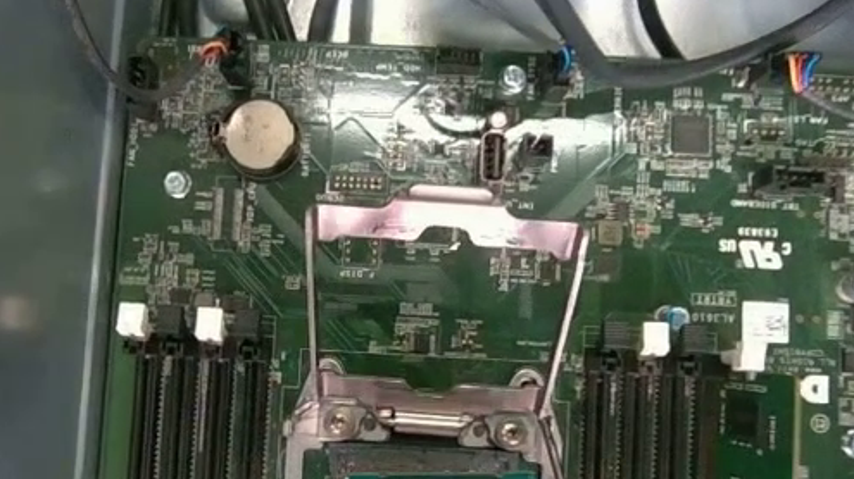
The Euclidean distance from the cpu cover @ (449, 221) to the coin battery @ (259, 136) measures 72 mm.
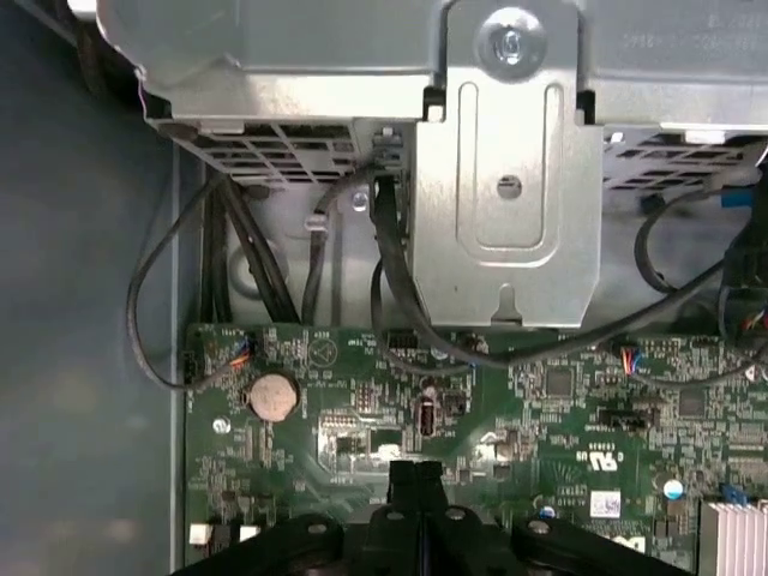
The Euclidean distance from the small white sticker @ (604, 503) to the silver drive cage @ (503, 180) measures 161 mm.
